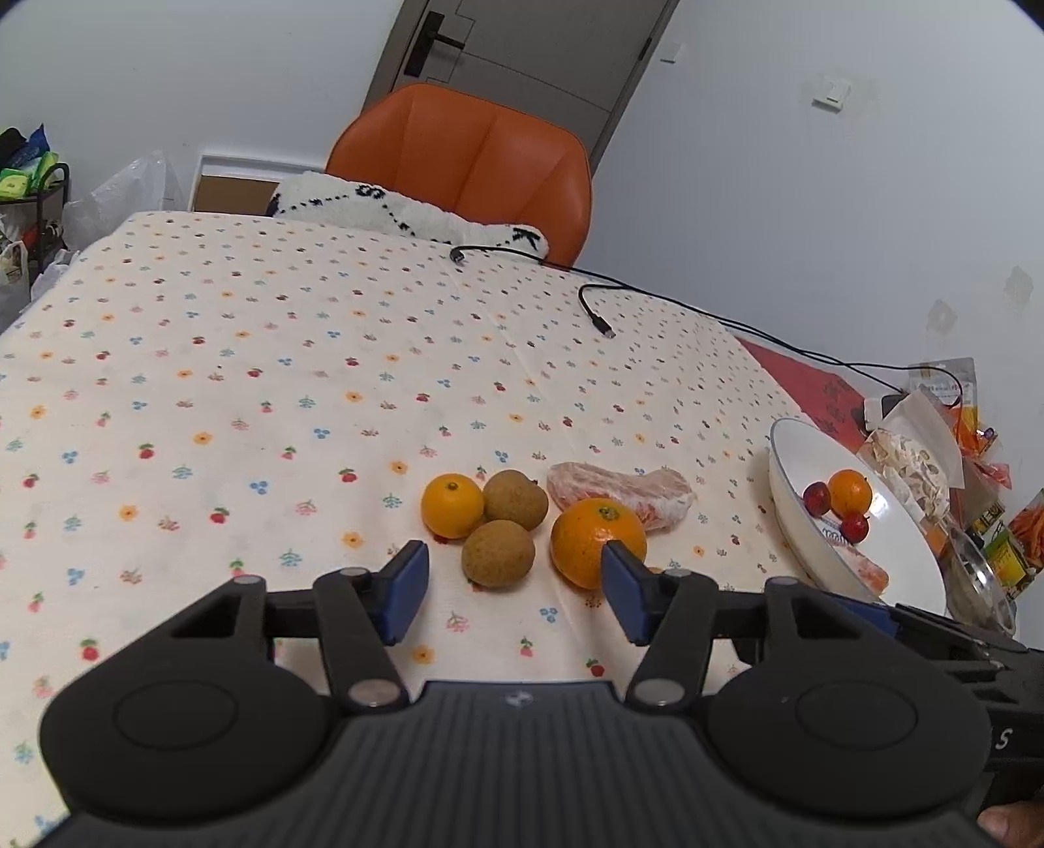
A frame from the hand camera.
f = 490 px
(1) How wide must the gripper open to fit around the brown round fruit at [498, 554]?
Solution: Something like 2.8 cm.
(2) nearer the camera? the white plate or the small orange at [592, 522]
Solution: The small orange is closest.
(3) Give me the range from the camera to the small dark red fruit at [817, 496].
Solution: Estimated at 30.7 cm.
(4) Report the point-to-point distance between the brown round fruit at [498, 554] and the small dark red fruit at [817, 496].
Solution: 26.4 cm
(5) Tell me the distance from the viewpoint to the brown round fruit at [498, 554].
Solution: Its depth is about 17.1 cm.
